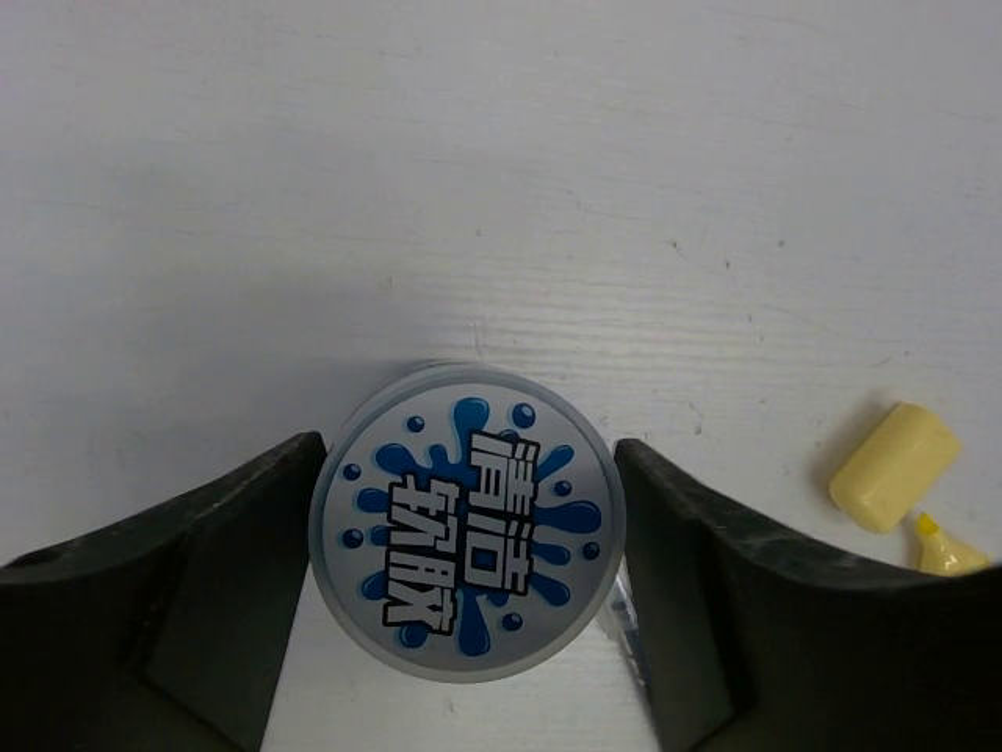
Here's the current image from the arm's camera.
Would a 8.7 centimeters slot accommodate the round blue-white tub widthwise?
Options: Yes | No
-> Yes
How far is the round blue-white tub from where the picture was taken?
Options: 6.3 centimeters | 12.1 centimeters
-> 12.1 centimeters
